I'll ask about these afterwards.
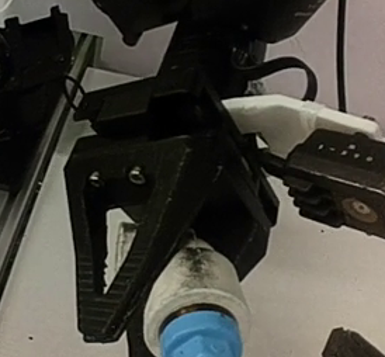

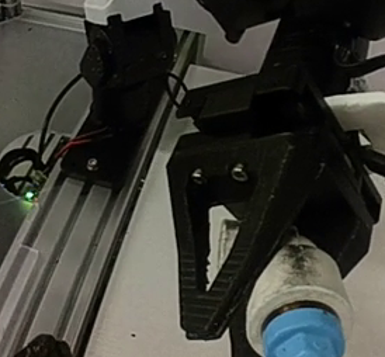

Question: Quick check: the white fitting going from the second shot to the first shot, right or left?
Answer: left

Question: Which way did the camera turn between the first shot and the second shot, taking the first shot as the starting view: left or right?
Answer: left

